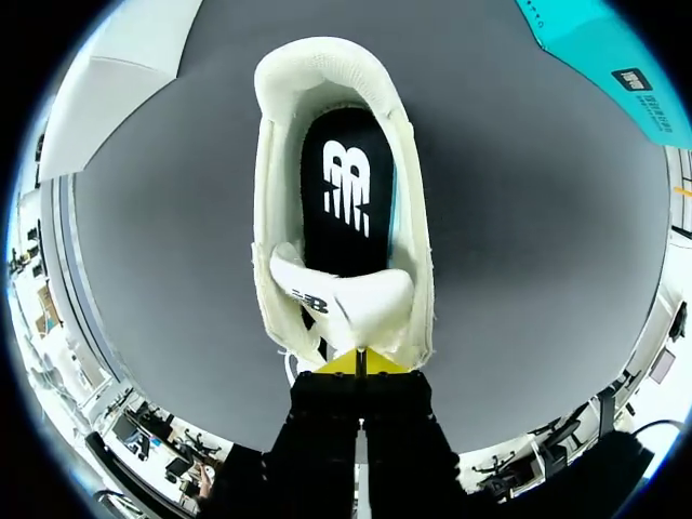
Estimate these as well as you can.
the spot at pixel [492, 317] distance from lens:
20 centimetres
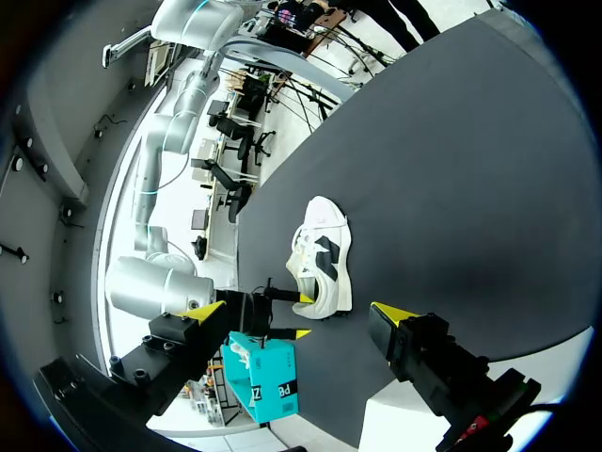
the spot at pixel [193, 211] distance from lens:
301 centimetres
